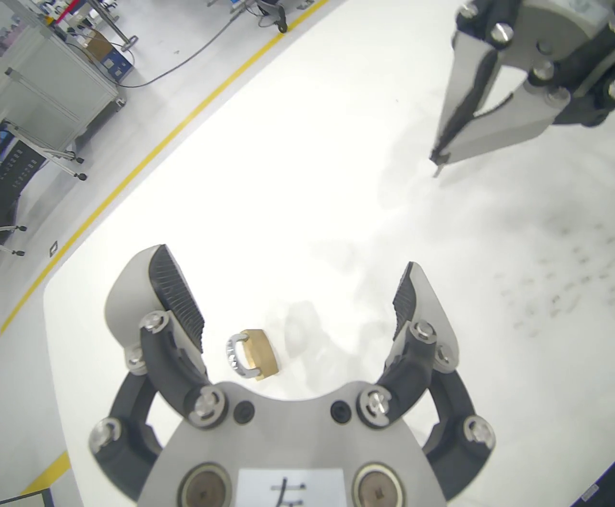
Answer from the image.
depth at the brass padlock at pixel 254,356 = 20.1 cm
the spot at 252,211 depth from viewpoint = 29.1 cm
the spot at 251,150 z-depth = 32.7 cm
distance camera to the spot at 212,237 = 29.9 cm
